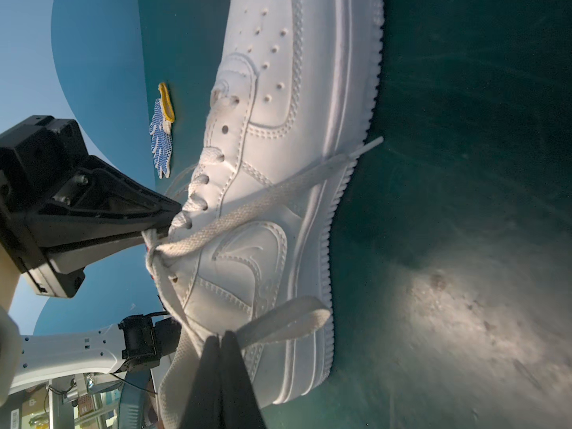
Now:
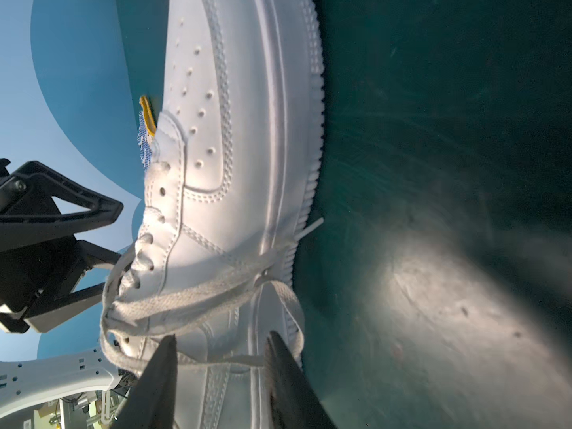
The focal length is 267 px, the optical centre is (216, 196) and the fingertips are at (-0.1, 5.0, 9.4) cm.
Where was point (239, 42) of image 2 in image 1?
out of view
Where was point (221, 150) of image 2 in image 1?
[290, 85]
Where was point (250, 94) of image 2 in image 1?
[320, 35]
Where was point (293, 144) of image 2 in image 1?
[353, 88]
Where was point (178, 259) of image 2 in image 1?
[234, 197]
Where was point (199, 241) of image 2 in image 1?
[258, 178]
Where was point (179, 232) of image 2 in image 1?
[238, 170]
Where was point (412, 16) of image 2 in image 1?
out of view
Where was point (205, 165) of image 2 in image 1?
[272, 100]
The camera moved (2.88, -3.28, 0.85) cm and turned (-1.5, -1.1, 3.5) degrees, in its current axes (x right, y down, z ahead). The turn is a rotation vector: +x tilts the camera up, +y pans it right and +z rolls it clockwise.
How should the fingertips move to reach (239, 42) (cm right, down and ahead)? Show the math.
Same point in image 1: out of view, so can't triangulate
Depth by eye ≈ 9.9 cm
Right of the camera ≈ 0.8 cm
Down from the camera ≈ -5.3 cm
Offset = (right, down, depth) - fingertips = (0.8, -5.3, 9.9) - (-0.1, 5.0, 9.4) = (0.9, -10.3, 0.5) cm
Between the fingers? no
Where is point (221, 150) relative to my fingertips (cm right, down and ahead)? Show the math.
Same point in image 1: (290, 85)
Lens distortion: small
With the camera's turn undone = (290, 85) rotated by (1.5, 1.1, -3.5) degrees = (289, 72)
Parallax in y = 72 - 150 = -78 px
Pixels from centre = 72 - 196 = -124 px
Depth = (focal length × move down - pixels from centre × move ahead) / parallax = (267 × (-3.28) - (-124) × 0.85) / (-78) = (-875.76 - (-105.4)) / (-78) = -770.36 / (-78) = 9.9 cm
Right of the camera = (x - centre x) × depth / focal length = (221 - 216) × 9.9 / 267 = 0.2 cm
Down from the camera = (y - centre y) × depth / focal length = (150 - 196) × 9.9 / 267 = -1.7 cm
Offset = (right, down, depth) - fingertips = (0.2, -1.7, 9.9) - (-0.1, 5.0, 9.4) = (0.3, -6.7, 0.5) cm
Between the fingers? no
